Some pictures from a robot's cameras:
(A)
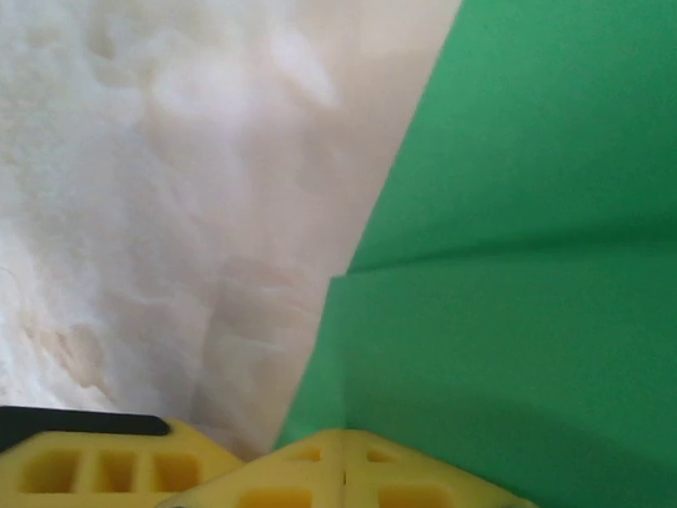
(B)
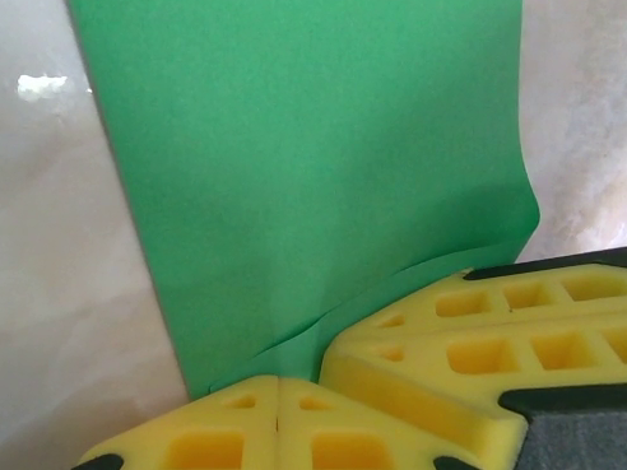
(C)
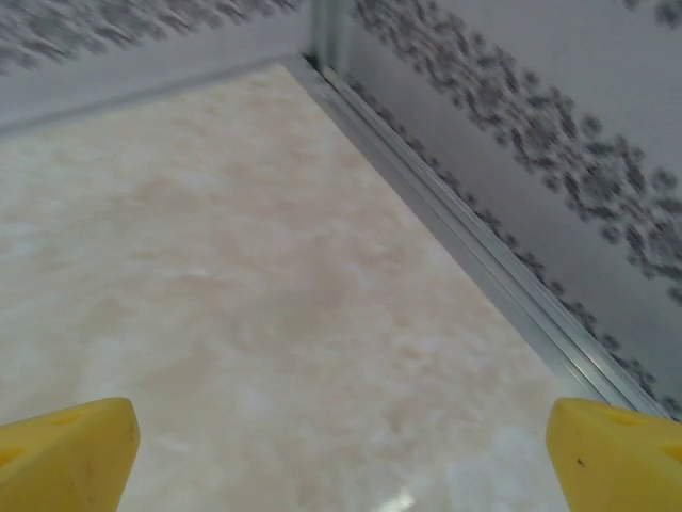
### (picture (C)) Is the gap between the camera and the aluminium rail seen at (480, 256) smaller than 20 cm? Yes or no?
No

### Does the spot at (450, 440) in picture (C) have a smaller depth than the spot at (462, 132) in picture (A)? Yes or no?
No

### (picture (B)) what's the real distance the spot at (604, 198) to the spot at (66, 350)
Roughly 17.0 cm

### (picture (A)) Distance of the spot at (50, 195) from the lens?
Roughly 15.9 cm

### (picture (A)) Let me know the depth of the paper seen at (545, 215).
Roughly 6.1 cm

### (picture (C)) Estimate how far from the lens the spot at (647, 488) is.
Roughly 6.5 cm

